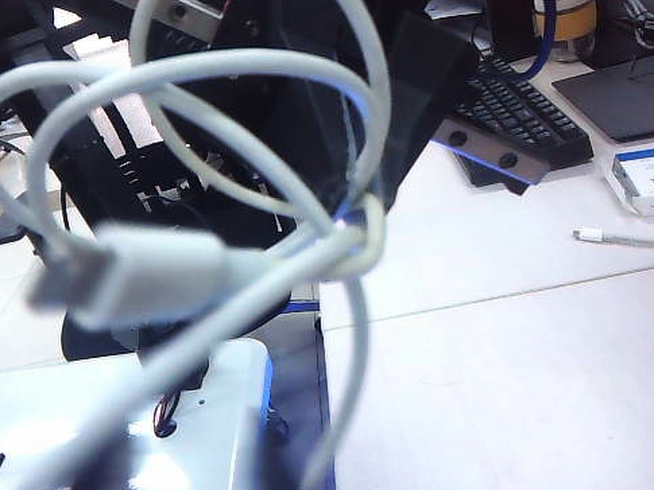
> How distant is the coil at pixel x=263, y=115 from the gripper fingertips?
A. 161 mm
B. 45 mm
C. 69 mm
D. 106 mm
D
